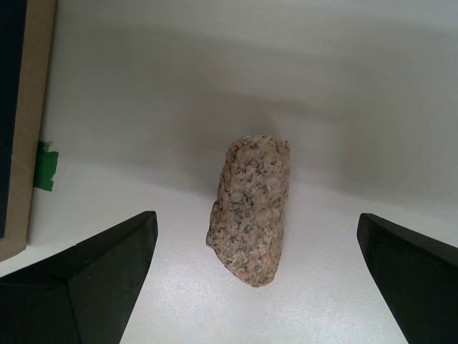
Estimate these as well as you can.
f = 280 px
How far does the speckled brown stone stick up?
40 mm
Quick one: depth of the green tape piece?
153 mm
